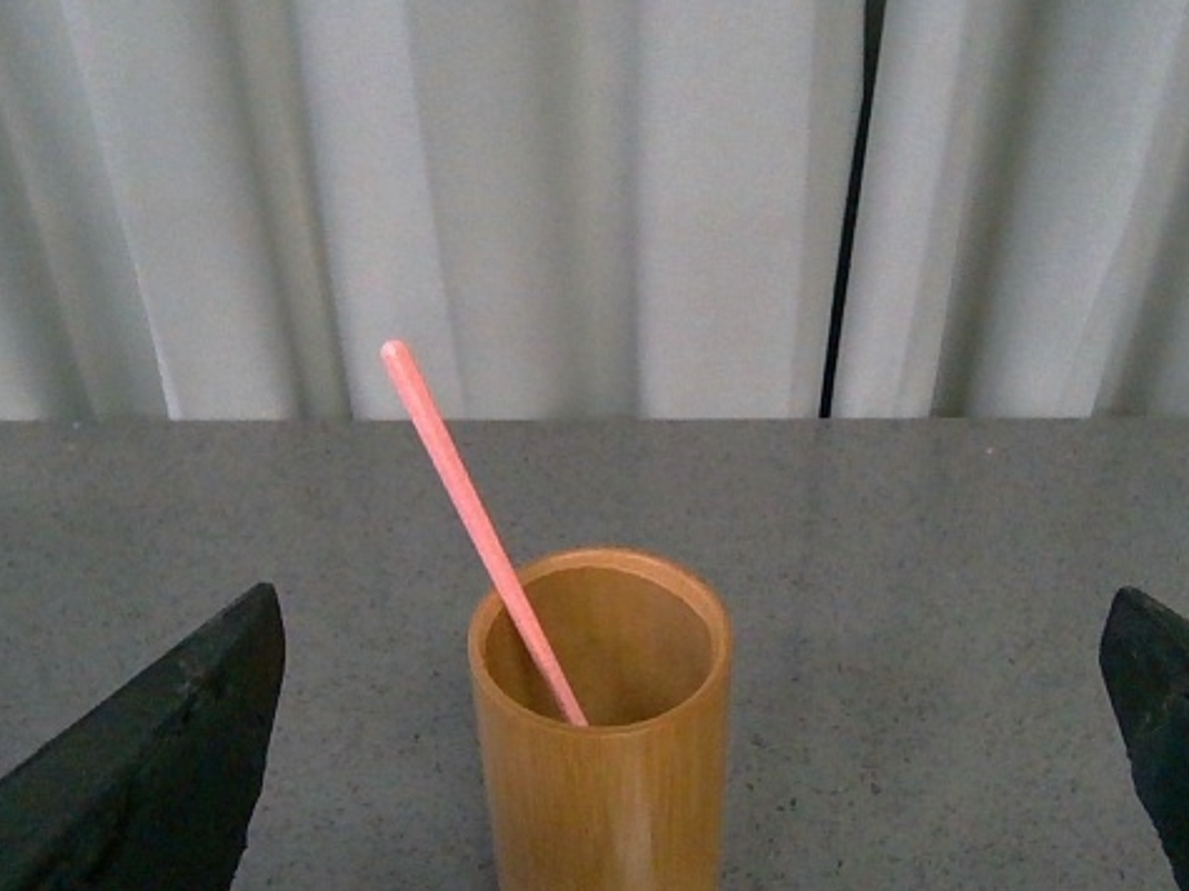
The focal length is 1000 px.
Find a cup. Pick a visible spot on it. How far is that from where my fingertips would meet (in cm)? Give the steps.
Where the fingertips would meet: pixel (670, 615), depth ≈ 10.0 cm
Cup: pixel (604, 809), depth ≈ 29.1 cm
Ahead = object depth − fingertip depth = 29.1 − 10.0 = 19.1 cm
Right of the fingertips ≈ -0.4 cm
Down from the fingertips ≈ 10.0 cm
Total distance = √(ahead² + right² + down²) = √(19.1² + (-0.4)² + 10.0²) = 21.6 cm
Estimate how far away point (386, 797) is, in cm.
41.2
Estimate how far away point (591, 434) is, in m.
0.658
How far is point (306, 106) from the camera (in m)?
0.592
